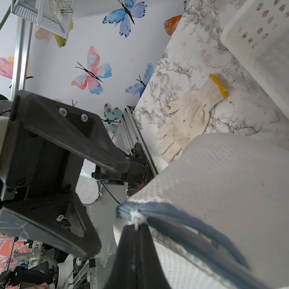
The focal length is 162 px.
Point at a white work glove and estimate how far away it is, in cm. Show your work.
Pixel: (189, 117)
Edges: (159, 144), (221, 83)
Span in pixels = √((221 − 159)² + (144 − 83)²) = 87 px
Actual span ≈ 19.9 cm
Distance = focal length × actual span / span in pixels = 162 × 19.9 / 87 = 37.1 cm
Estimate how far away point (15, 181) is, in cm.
11.7
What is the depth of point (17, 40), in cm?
43.8
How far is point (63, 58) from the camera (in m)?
0.54
